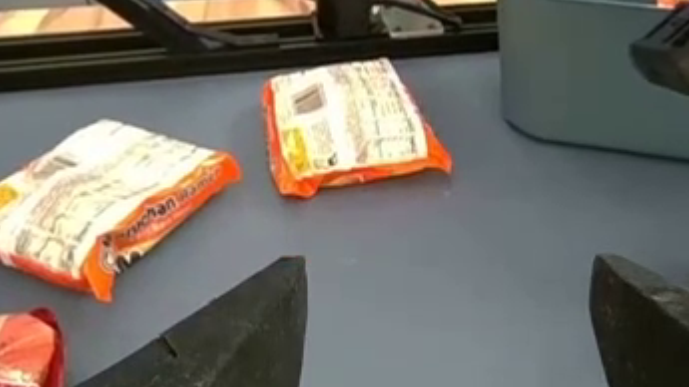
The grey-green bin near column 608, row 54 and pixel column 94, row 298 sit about 13.1 inches from each other.
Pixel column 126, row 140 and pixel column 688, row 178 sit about 14.7 inches from each other.
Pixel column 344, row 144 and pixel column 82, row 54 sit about 11.0 inches from each other.
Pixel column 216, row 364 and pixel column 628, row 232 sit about 14.4 inches from each other.
